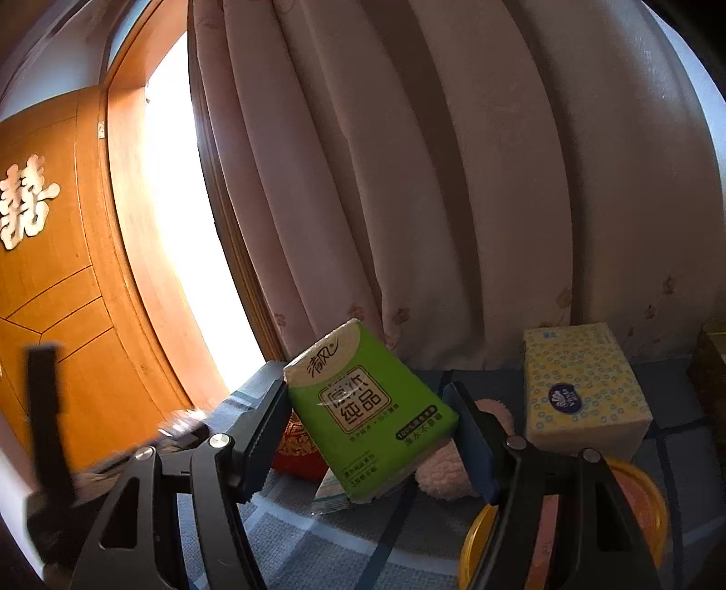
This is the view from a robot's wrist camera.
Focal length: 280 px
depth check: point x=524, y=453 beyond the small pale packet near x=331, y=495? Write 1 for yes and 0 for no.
0

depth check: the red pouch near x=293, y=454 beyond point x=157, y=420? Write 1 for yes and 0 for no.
0

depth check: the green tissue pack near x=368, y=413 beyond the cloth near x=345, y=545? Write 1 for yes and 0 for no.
0

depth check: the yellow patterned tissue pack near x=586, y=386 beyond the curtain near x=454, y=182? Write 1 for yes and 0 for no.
0

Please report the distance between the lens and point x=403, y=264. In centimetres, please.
24.4 centimetres

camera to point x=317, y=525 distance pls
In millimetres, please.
155 millimetres

